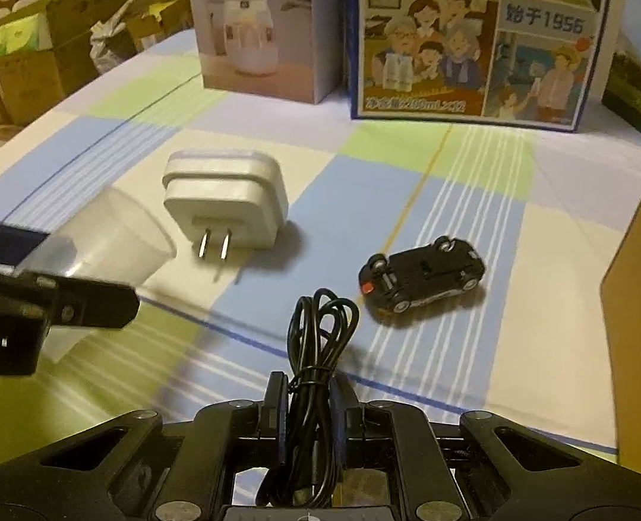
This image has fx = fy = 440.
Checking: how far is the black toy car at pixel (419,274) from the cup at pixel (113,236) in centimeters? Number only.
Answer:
14.3
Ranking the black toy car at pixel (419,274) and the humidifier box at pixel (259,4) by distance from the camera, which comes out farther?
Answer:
humidifier box
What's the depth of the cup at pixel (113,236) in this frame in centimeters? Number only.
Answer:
16.9
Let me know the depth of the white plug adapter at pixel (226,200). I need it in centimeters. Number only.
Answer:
21.5
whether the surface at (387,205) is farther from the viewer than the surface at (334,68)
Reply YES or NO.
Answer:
NO
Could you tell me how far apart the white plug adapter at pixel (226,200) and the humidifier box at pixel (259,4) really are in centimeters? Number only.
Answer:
23.0
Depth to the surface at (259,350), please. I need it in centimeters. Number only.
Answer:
21.1
